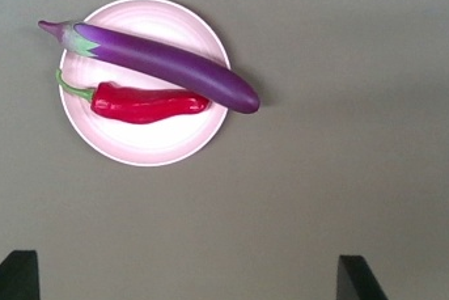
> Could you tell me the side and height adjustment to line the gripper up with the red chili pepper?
left: 3.4in, then up: 0.4in
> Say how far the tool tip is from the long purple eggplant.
15.3in
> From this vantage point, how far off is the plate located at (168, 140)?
24.0in
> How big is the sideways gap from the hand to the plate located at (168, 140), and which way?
left: 2.1in
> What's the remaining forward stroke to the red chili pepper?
16.2in
